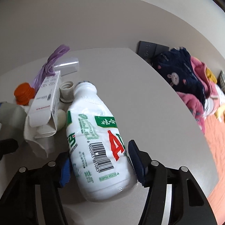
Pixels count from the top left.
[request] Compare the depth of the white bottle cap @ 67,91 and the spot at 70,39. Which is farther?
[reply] The spot at 70,39.
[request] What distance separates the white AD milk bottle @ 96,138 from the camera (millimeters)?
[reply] 90mm.
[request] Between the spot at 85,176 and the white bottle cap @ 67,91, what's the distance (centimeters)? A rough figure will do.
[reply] 12cm.
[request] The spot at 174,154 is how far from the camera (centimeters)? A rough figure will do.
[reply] 13cm.
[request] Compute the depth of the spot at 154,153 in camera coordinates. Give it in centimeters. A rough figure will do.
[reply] 13cm.
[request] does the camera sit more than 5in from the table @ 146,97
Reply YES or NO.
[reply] YES.
